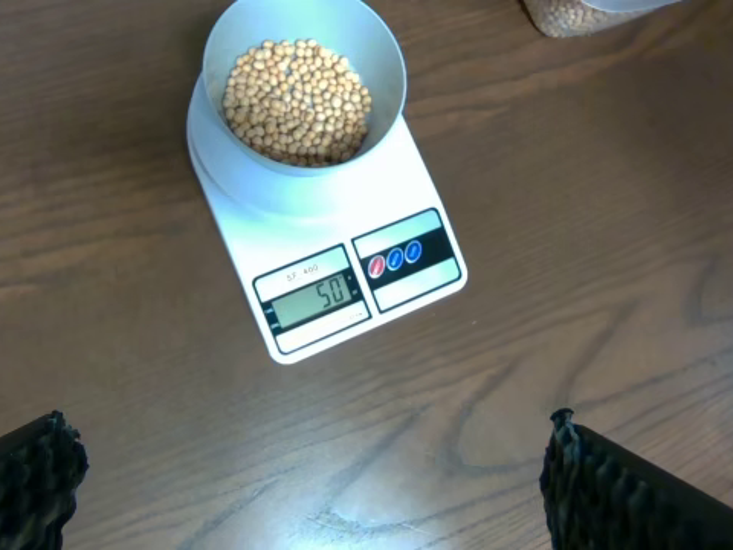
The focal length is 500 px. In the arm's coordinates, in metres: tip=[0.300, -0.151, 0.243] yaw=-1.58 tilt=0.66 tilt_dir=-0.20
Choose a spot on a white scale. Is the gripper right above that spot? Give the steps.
White scale: pixel (341, 243)
Where the gripper would land: (261, 393)
Error right in the picture: about 0.051 m
Error up in the picture: about 0.100 m
Picture right, in the arm's axes = (cos(yaw), sin(yaw)) = (cos(-1.58), sin(-1.58)) = (-0.009, -1.000)
Picture up, in the arm's axes = (-sin(yaw), cos(yaw)) = (1.000, -0.009)
Move = error right * picture right + error up * picture up = 0.051 * (-0.009, -1.000) + 0.100 * (1.000, -0.009) = (0.100, -0.052) m
Target = tip + move = (0.300, -0.151) + (0.100, -0.052) = (0.400, -0.203) m
Length of the move = sqrt(0.100^2 + (-0.052)^2) = 0.113 m
Lined up (within 0.02 m)? 0.113 >= 0.02, so no
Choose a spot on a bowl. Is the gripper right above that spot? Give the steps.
Bowl: pixel (341, 23)
Where the gripper would land: (261, 393)
Error right in the picture: about 0.040 m
Error up in the picture: about 0.229 m
Picture right, in the arm's axes = (cos(yaw), sin(yaw)) = (cos(-1.58), sin(-1.58)) = (-0.009, -1.000)
Picture up, in the arm's axes = (-sin(yaw), cos(yaw)) = (1.000, -0.009)
Move = error right * picture right + error up * picture up = 0.040 * (-0.009, -1.000) + 0.229 * (1.000, -0.009) = (0.229, -0.042) m
Target = tip + move = (0.300, -0.151) + (0.229, -0.042) = (0.529, -0.193) m
Length of the move = sqrt(0.229^2 + (-0.042)^2) = 0.233 m
Lined up (within 0.02 m)? 0.233 >= 0.02, so no
